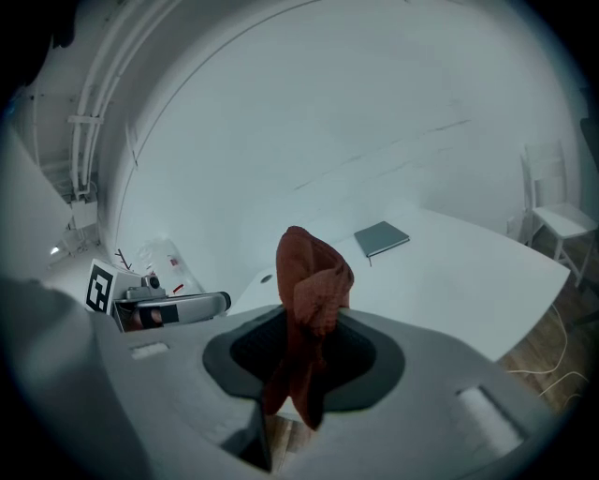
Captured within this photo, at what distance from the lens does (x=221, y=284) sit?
96.8cm

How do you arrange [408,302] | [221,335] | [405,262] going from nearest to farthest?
1. [221,335]
2. [408,302]
3. [405,262]

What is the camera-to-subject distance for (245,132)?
1.966 ft

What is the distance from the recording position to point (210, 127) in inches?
24.11

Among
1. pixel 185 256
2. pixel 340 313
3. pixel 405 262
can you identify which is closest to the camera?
pixel 340 313

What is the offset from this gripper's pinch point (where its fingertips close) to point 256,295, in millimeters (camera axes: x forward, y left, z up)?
(463, 180, -197)

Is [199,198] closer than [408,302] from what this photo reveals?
No

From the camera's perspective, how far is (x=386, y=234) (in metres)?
0.488

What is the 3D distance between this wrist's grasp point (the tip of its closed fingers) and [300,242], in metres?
0.050

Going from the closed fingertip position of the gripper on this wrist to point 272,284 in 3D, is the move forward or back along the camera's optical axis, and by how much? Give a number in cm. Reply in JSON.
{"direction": "forward", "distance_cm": 49.8}

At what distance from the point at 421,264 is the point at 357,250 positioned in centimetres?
24.9

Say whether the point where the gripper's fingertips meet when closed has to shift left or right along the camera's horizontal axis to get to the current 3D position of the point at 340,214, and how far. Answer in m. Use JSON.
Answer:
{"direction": "right", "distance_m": 0.195}

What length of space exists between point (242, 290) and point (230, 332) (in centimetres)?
100.0

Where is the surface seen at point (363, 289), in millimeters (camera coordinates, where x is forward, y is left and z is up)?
(336, -164, -133)

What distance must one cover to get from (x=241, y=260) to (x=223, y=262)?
0.171 m

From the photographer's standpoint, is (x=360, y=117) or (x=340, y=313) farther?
(x=360, y=117)

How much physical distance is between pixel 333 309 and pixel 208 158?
0.963 meters

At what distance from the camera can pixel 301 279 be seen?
105mm

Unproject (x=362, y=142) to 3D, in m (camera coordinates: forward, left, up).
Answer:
(0.527, -0.275, 0.418)

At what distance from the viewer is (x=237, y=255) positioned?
84.5 cm

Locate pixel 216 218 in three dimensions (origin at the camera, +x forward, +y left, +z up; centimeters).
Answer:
(79.3, 51.5, 11.6)

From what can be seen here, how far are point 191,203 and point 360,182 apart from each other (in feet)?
3.370

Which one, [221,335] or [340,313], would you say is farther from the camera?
[340,313]

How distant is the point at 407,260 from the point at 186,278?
59.26 inches

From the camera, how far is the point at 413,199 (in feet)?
1.808

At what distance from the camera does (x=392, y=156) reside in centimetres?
51.6

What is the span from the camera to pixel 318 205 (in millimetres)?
655
